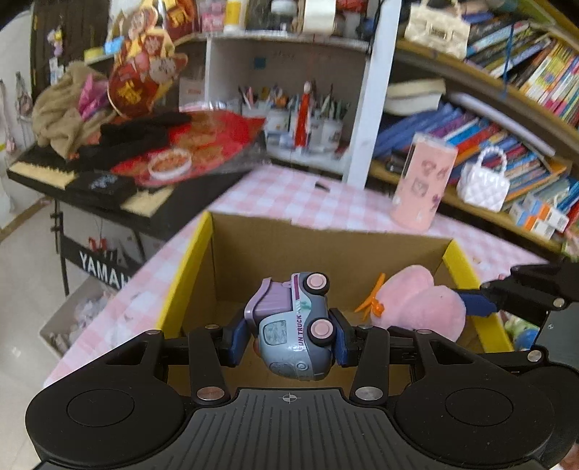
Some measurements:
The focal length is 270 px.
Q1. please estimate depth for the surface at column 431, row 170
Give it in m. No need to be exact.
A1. 0.38m

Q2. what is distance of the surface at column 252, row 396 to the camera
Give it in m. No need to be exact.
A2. 0.06m

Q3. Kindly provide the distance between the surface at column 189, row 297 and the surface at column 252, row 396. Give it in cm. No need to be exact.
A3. 13cm

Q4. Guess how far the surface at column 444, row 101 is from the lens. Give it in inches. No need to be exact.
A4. 19in

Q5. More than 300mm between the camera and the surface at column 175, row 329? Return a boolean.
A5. False

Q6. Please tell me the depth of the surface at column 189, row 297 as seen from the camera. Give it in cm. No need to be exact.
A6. 18cm

